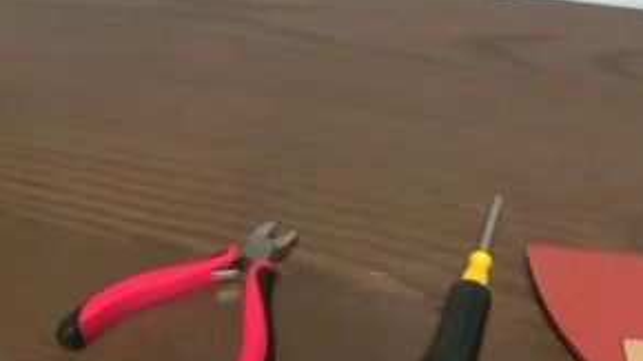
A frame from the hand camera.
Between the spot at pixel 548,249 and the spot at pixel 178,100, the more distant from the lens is the spot at pixel 178,100.
